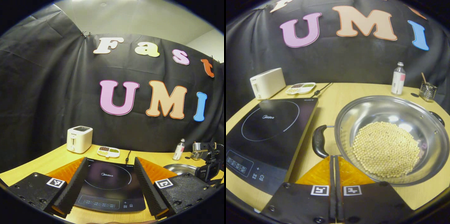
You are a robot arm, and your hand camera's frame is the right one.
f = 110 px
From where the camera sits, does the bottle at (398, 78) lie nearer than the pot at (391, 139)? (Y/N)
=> N
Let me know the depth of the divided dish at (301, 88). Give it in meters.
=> 0.552 m.
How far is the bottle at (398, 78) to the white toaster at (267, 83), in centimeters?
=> About 68.2 cm.
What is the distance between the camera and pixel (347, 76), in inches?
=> Depth: 24.3 in.
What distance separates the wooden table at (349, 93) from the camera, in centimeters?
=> I'd say 51.1 cm.
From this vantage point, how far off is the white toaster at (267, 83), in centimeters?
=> Roughly 44.9 cm.
